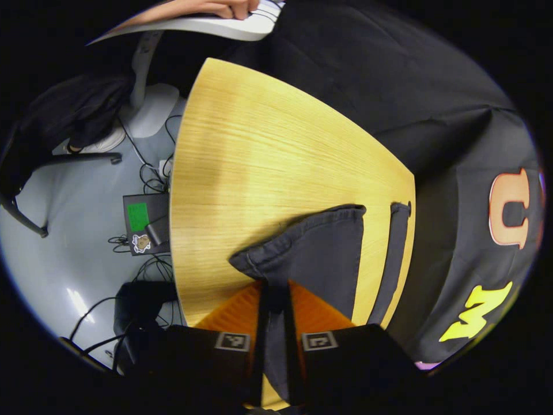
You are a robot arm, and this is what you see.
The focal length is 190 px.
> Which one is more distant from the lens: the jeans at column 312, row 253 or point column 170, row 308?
point column 170, row 308
